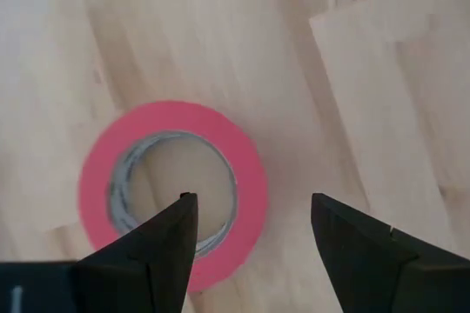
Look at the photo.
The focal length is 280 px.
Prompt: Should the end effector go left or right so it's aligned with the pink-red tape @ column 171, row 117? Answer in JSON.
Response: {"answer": "left"}

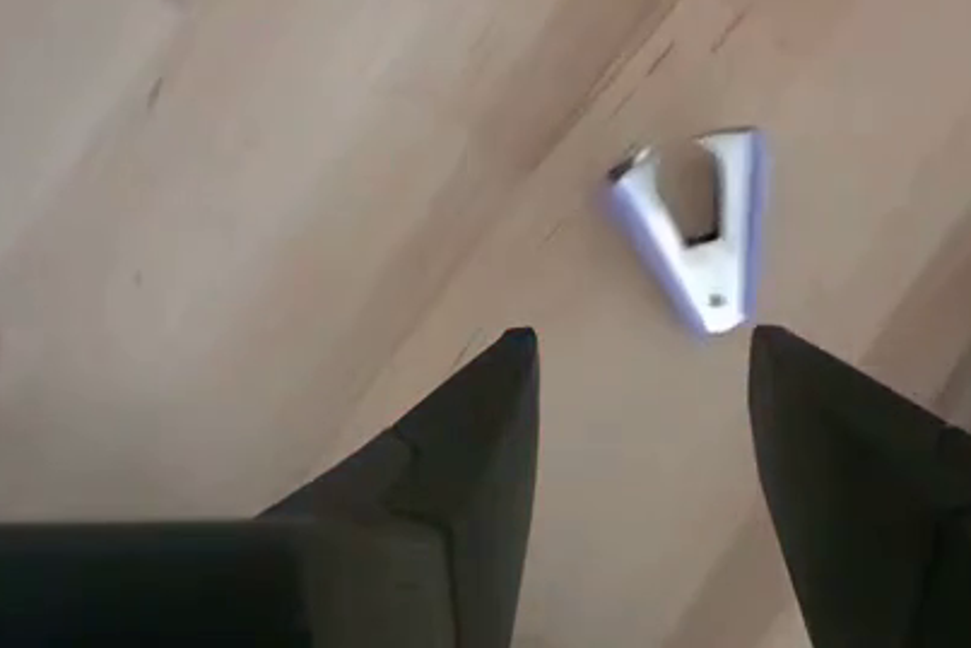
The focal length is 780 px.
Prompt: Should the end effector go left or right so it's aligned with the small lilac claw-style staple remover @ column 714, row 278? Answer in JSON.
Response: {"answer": "right"}

